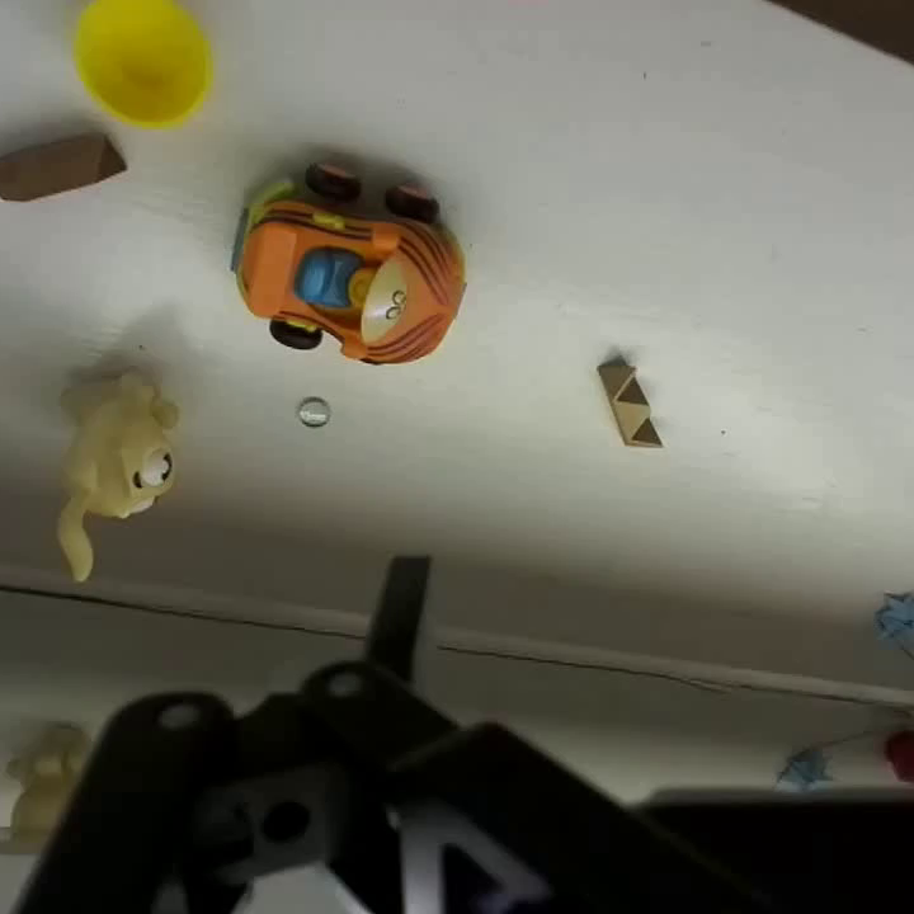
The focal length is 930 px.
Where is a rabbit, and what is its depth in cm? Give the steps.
Location: (122, 446)
Edges: (64, 471), (173, 476)
Apparent size = √((173 − 64)² + (476 − 471)²) = 109 px
Physical size ≈ 5.6 cm
Distance from the camera = focal length × physical size ÷ apparent size = 930 × 5.6 ÷ 109 = 47.8 cm
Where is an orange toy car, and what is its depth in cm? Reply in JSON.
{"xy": [351, 274], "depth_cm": 52.6}
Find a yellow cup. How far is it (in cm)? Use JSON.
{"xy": [142, 62], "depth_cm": 47.6}
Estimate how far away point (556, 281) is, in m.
0.61
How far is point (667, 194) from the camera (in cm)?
59.3
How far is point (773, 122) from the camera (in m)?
0.59
